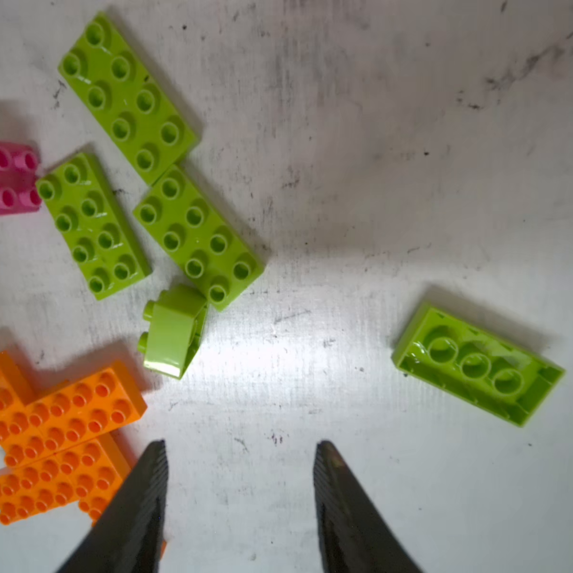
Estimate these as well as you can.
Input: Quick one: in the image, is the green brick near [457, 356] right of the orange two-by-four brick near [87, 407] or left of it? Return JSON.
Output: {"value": "right"}
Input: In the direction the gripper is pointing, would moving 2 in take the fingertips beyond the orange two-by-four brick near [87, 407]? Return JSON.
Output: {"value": false}
